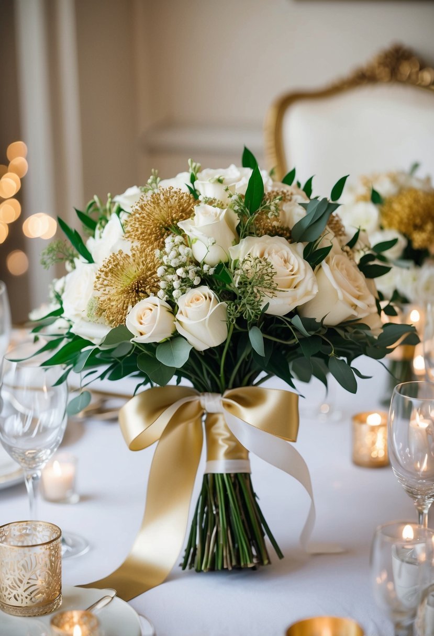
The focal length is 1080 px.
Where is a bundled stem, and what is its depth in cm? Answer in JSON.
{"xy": [227, 526], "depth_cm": 105.3}
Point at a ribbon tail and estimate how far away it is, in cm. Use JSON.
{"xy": [162, 513], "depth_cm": 108.1}
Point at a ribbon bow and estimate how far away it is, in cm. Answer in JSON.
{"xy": [184, 458], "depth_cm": 108.2}
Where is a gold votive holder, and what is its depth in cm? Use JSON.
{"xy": [370, 439], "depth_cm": 126.1}
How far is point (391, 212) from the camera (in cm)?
148.7
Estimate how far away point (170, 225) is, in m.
1.02
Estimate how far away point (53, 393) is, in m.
1.05
